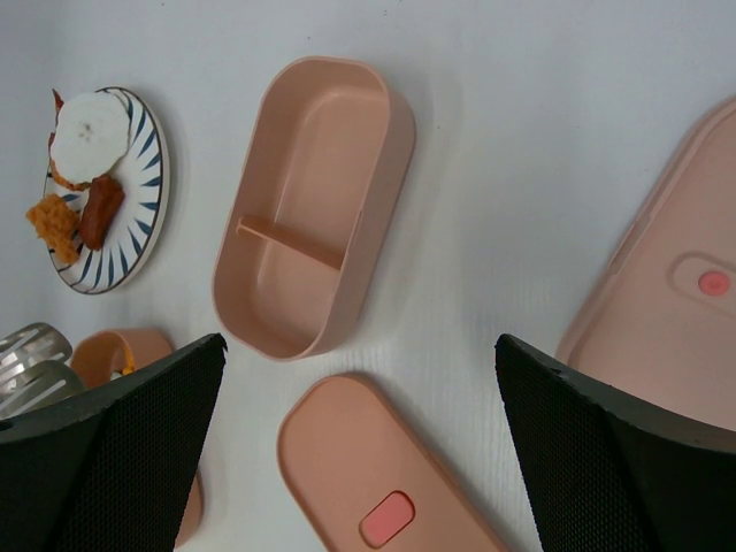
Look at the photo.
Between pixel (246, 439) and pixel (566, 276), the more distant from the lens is pixel (246, 439).
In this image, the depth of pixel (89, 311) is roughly 46.3 cm.
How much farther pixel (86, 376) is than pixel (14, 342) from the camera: 9.2 cm.
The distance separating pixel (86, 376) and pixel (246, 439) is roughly 18.1 cm.
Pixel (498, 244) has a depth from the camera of 25.7 cm.
